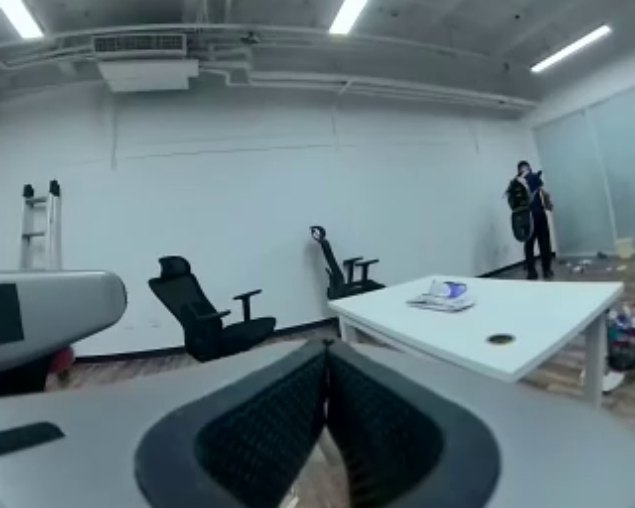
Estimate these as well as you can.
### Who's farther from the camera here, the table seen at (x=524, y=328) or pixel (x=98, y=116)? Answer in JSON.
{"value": "pixel (x=98, y=116)"}

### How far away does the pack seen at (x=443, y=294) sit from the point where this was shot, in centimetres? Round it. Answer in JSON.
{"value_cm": 92}

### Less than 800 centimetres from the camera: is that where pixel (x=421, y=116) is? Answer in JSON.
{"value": true}

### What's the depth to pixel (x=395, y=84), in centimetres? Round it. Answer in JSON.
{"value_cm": 301}

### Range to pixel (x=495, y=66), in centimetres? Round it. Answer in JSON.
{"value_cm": 360}

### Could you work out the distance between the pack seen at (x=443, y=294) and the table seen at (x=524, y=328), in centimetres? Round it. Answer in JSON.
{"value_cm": 33}

